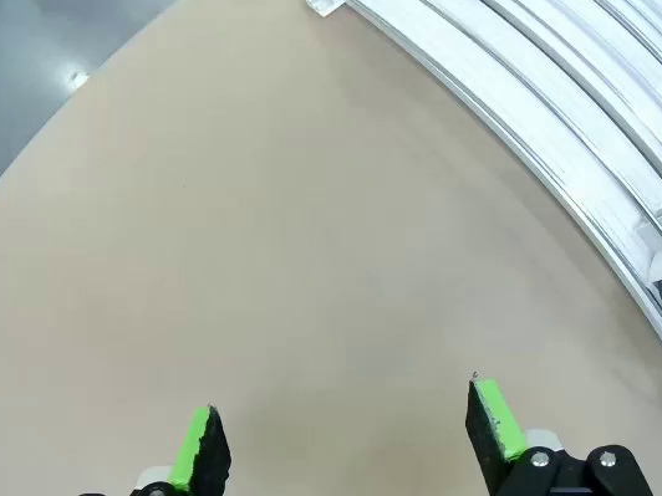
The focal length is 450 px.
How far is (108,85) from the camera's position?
11.89 inches

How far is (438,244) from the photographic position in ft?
0.808

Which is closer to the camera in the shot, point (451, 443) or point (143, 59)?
point (451, 443)

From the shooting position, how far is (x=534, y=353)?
0.228 metres

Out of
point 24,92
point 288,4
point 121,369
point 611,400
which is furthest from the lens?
point 24,92

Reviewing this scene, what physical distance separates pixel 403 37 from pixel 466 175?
3.89 inches

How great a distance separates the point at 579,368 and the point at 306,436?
16.1cm

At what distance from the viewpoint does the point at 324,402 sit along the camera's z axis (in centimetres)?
24.1

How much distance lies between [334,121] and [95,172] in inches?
6.81

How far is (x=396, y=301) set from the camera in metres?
0.245

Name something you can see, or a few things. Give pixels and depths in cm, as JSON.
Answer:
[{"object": "rack", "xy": [556, 82], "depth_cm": 24.5}]

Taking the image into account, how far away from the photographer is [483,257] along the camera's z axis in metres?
0.241

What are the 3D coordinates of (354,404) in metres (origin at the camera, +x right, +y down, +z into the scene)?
(0.013, 0.086, 0.239)

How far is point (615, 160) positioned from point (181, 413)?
0.306 m

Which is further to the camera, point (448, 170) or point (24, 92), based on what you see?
point (24, 92)

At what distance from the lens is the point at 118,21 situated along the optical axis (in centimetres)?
143.2

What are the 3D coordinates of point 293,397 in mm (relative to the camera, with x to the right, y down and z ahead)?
(-21, 84, 245)

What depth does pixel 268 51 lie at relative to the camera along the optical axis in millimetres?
283
